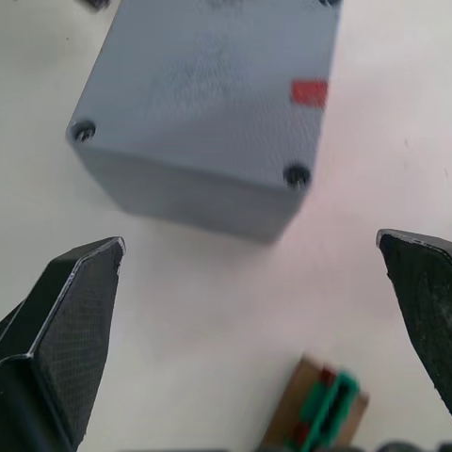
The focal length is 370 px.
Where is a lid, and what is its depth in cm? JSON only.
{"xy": [203, 85], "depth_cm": 11.0}
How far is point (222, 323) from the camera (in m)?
0.142
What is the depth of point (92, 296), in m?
0.077
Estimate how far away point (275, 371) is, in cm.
13.6
